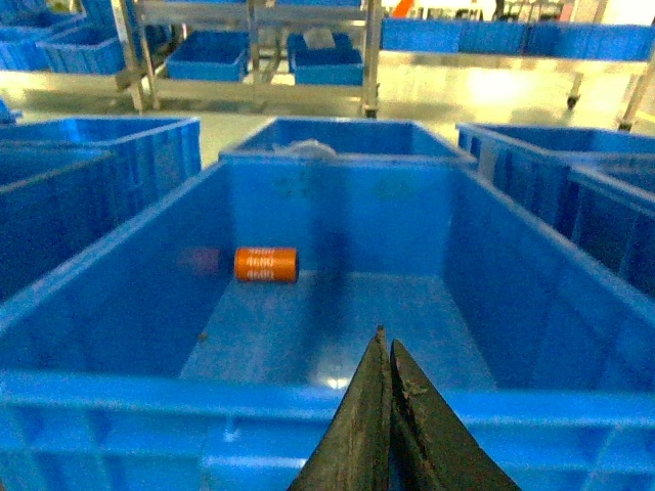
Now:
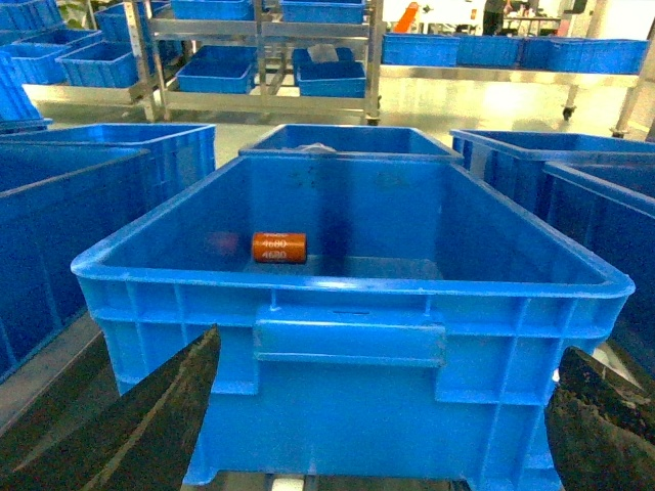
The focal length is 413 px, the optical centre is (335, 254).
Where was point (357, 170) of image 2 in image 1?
[355, 176]
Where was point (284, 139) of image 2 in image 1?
[274, 134]
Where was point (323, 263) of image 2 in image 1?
[317, 282]
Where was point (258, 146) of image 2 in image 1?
[243, 146]
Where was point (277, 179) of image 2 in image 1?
[263, 187]
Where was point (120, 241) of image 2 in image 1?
[23, 311]
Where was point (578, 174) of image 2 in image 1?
[614, 183]
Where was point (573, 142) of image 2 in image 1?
[589, 139]
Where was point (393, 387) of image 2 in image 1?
out of view
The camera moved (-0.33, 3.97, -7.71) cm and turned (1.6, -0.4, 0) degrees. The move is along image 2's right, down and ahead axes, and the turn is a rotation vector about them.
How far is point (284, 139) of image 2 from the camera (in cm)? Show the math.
Same point in image 1: (274, 134)
Lens distortion: small
With the camera's turn undone = (274, 134) rotated by (-1.6, 0.4, 0) degrees = (277, 147)
Shift in y = 147 - 139 = 8 px, too small to triangulate
Estimated depth ≈ 94.1 cm
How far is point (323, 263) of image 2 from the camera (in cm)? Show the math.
Same point in image 1: (317, 282)
Lens distortion: small
With the camera's turn undone = (317, 282) rotated by (-1.6, 0.4, 0) degrees = (320, 294)
Shift in y = 294 - 263 = 31 px
Pixels from centre = 294 - 254 = 40 px
Depth = (focal length · move down - pixels from centre · move ahead) / shift = (413 · 3.97 - 40 · (-7.71)) / 31 = (1639.61 - (-308.4)) / 31 = 1948.01 / 31 = 62.8 cm
